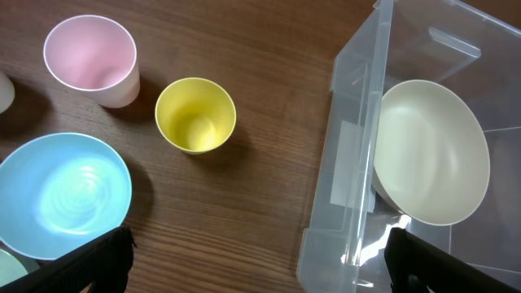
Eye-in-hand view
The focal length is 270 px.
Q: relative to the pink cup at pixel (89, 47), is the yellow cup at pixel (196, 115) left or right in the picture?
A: right
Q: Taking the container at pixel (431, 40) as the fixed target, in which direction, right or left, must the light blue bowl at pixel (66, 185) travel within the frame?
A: right
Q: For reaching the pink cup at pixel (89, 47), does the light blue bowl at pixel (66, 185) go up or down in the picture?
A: up
